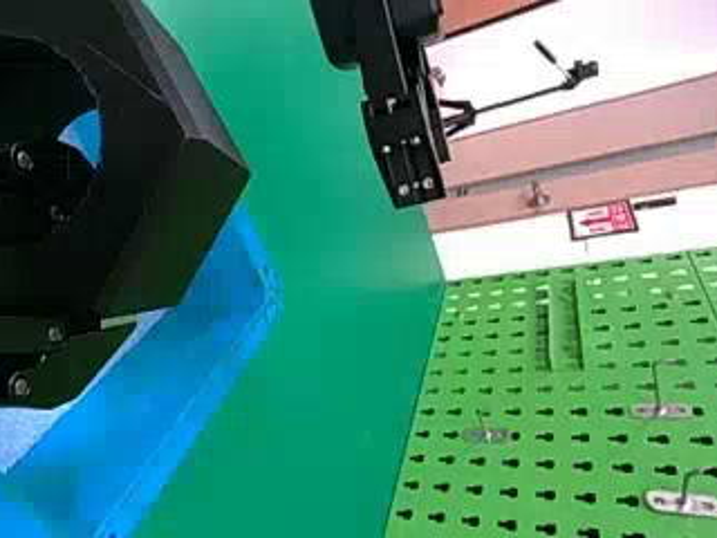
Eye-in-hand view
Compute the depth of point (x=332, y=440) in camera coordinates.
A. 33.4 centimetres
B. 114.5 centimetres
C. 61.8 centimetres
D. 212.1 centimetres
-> C
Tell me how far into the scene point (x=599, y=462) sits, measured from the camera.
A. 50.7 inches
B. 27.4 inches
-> B
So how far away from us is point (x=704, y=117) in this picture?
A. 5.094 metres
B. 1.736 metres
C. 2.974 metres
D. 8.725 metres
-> B
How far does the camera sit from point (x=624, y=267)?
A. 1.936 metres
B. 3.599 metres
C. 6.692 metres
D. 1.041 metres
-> D
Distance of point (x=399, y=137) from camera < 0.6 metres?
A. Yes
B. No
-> A
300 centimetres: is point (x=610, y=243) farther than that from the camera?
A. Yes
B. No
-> B
